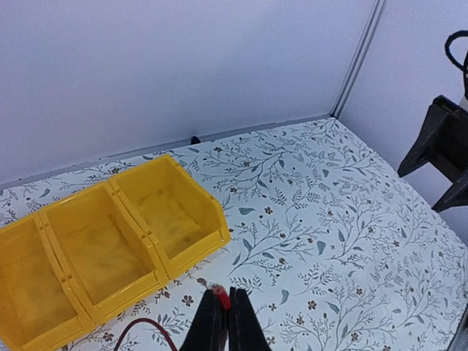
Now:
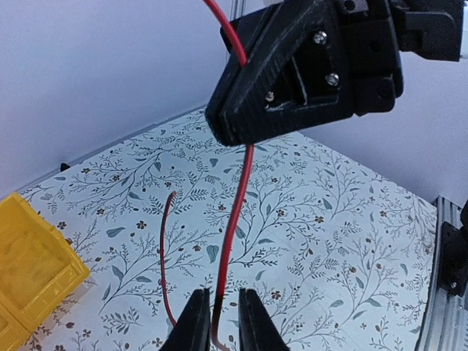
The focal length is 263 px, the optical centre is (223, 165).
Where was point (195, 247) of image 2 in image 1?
[309, 240]
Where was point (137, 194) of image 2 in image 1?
[264, 183]
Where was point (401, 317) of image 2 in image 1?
[435, 337]
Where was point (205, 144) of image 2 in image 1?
[318, 155]
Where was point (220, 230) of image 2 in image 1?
[328, 231]
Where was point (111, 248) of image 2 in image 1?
[243, 224]
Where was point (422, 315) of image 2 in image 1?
[449, 341]
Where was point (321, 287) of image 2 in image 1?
[389, 296]
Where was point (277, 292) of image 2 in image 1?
[360, 290]
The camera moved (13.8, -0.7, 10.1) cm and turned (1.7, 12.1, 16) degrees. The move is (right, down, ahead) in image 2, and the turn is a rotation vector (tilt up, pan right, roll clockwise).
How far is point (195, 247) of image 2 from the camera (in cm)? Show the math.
Match in image 1: (309, 240)
Lens distortion: too large to triangulate
Estimated depth ≈ 38.9 cm
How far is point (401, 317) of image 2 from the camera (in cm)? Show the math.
Match in image 1: (435, 337)
Lens distortion: too large to triangulate
Estimated depth ≈ 29.9 cm
